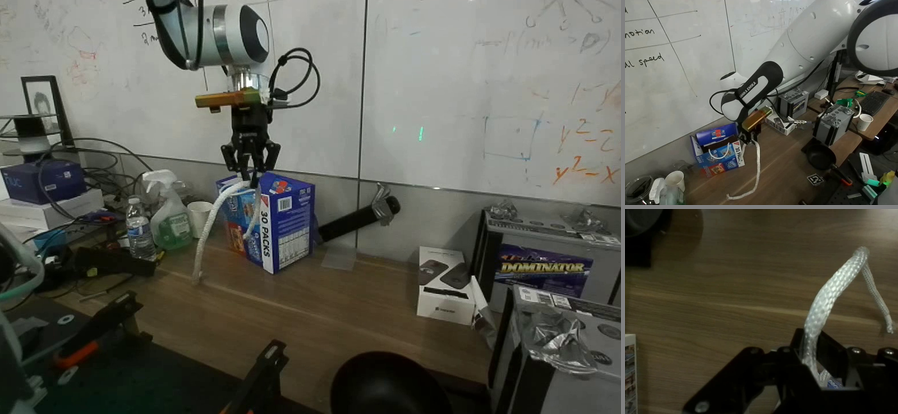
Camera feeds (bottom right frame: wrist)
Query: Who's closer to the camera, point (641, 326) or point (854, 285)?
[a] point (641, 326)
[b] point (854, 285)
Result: [b] point (854, 285)
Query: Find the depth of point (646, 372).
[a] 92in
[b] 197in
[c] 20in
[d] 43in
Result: [c] 20in
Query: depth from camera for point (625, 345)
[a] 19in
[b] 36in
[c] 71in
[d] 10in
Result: [a] 19in
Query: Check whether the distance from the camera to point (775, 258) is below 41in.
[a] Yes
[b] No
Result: [a] Yes
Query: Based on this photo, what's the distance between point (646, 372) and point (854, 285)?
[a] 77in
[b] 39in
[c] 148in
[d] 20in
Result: [d] 20in
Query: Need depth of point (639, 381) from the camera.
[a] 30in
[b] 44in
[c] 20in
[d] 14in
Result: [c] 20in
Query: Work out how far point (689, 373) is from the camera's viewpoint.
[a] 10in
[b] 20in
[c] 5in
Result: [b] 20in
